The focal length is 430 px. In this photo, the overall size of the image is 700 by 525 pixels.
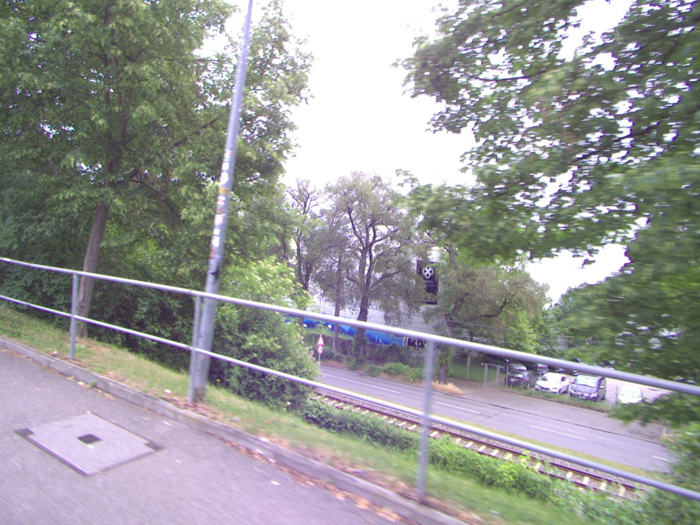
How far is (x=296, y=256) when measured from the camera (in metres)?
52.6

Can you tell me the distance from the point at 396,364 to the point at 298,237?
31.3 meters

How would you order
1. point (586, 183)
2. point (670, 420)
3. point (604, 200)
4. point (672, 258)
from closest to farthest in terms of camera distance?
point (672, 258), point (604, 200), point (586, 183), point (670, 420)

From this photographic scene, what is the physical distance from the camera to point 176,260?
6.39m

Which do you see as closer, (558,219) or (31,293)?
(558,219)

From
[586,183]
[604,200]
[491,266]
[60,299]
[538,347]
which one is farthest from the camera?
[538,347]

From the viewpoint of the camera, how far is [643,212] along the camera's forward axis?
346 cm

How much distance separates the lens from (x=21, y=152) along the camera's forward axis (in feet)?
20.0

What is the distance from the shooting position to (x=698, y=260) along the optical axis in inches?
106

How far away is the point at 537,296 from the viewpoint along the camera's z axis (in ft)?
105

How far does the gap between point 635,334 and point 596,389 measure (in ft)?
111

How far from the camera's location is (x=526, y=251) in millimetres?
4552

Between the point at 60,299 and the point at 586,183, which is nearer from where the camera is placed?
the point at 586,183

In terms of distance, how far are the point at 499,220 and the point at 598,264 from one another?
1176 millimetres

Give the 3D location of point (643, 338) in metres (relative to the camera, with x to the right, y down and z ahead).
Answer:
(2.23, 0.56, 3.36)

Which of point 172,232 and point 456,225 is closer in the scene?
point 456,225

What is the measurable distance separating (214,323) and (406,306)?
142ft

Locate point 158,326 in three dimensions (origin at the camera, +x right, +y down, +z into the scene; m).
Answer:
(-4.04, 1.29, 8.92)

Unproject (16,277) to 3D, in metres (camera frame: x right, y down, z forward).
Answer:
(-5.84, 0.25, 7.32)

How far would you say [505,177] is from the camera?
4194 millimetres

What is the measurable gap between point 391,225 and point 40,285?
1234 inches

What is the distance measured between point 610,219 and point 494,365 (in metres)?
43.5

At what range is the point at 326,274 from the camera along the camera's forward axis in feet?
126
